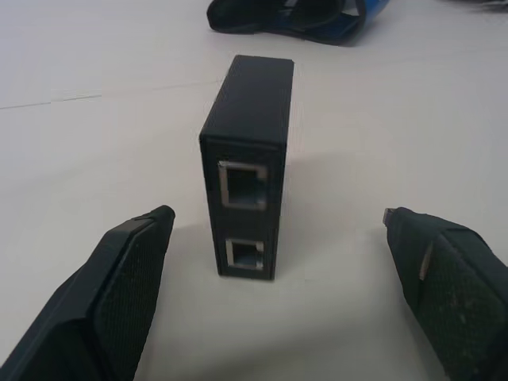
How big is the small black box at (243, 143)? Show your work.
Real size ≈ 7.0 cm
Edges: (231, 276), (251, 56)
Size in the image = √((251 − 231)² + (276 − 56)²) = 221 px
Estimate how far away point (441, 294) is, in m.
0.068
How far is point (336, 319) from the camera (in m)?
0.092
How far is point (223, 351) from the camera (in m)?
0.085
